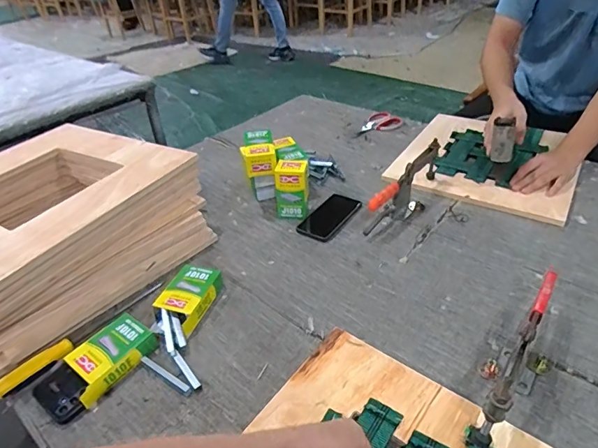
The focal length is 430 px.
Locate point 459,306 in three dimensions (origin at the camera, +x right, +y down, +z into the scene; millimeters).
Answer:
(266, 137, 720)

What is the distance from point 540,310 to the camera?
603 mm

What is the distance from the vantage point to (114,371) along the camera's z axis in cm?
63.3

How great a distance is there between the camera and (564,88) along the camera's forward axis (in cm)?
124.1

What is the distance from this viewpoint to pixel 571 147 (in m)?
0.977

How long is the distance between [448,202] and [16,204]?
3.005ft

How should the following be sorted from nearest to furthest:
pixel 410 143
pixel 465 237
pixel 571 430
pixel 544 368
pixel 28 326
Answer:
pixel 571 430, pixel 544 368, pixel 28 326, pixel 465 237, pixel 410 143

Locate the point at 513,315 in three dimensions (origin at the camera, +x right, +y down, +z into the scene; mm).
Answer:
(344, 146, 694)

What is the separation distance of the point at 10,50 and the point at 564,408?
2.599 m

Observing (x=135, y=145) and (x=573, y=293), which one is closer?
(x=573, y=293)

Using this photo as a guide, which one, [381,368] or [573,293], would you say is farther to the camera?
[573,293]

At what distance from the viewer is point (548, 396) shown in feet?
1.893

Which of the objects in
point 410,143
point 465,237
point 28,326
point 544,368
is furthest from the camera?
point 410,143

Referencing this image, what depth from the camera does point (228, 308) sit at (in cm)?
75.0

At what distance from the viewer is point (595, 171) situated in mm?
1029

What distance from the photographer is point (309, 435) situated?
1.384 ft

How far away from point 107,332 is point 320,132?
852mm

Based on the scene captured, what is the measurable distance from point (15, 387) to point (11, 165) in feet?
1.516

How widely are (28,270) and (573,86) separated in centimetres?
138.6

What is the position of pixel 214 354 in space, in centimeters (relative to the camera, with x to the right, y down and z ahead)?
(-13.0, 20.2, 67.2)

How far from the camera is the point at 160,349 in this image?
2.255 feet

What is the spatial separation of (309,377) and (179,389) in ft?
0.624

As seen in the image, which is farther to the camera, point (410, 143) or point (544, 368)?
point (410, 143)
